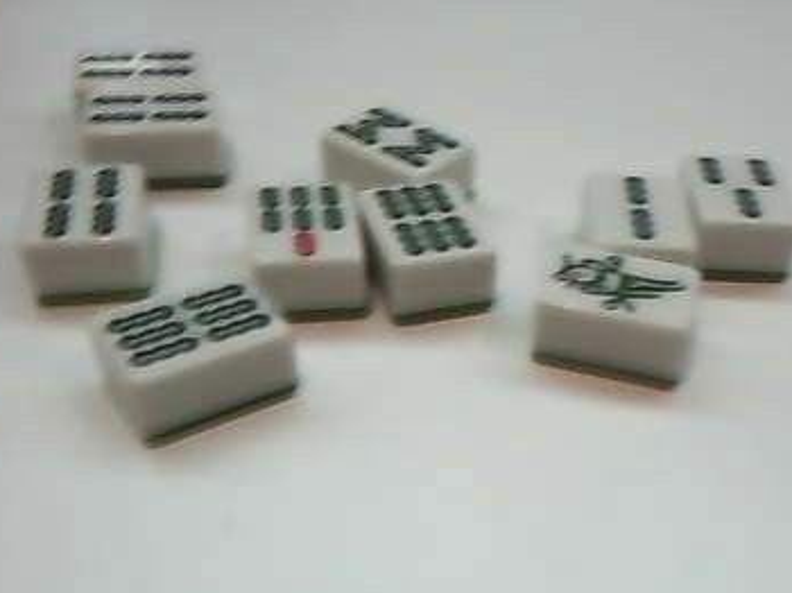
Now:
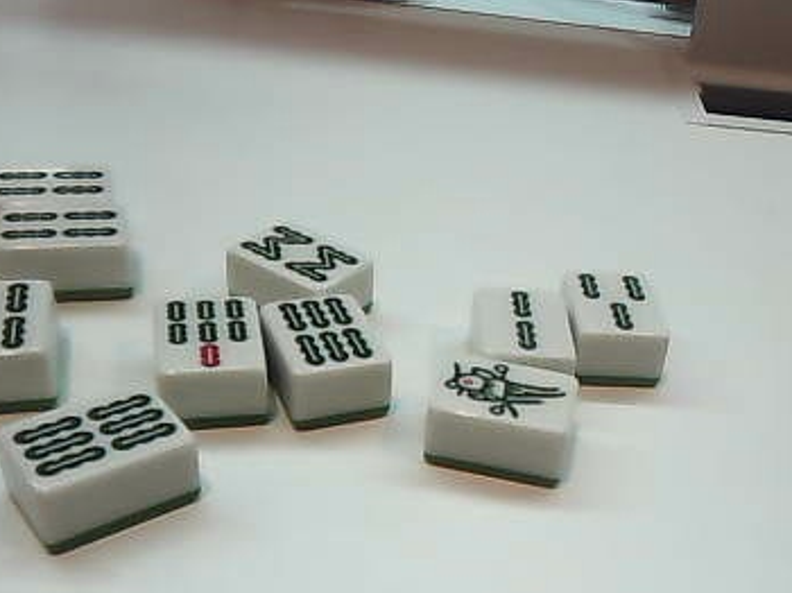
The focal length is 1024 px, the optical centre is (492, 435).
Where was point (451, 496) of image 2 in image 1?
[559, 395]
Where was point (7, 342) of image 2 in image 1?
[98, 229]
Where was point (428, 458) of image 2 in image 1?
[536, 355]
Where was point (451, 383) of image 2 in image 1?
[560, 275]
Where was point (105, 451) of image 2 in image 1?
[198, 342]
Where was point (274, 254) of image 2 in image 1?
[371, 138]
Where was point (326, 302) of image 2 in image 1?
[425, 188]
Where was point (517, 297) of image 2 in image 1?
[630, 183]
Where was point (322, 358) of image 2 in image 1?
[421, 248]
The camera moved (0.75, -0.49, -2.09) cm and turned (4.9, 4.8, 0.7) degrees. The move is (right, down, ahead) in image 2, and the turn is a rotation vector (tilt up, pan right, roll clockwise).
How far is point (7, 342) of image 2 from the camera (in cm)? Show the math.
In image 1: (98, 229)
Lens distortion: small
Without the rotation = (98, 229) rotated by (-4.9, -4.8, -0.7) degrees = (0, 318)
Disparity in y = 318 - 342 = -24 px
Pixels from centre = 318 - 435 = -117 px
Depth = (focal length * move down - pixels from centre * move ahead) / disparity = (1024 * (-0.49) - (-117) * (-2.09)) / (-24) = (-501.76 - 244.53) / (-24) = -746.29 / (-24) = 31.1 cm
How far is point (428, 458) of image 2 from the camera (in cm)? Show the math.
In image 1: (536, 355)
Lens distortion: small
Without the rotation = (536, 355) rotated by (-4.9, -4.8, -0.7) degrees = (450, 443)
Disparity in x = 450 - 428 = 22 px
Pixels from centre = 450 - 492 = -42 px
Depth = (focal length * move right - pixels from centre * move ahead) / disparity = (1024 * 0.75 - (-42) * (-2.09)) / 22 = (768 - 87.78) / 22 = 680.22 / 22 = 30.9 cm
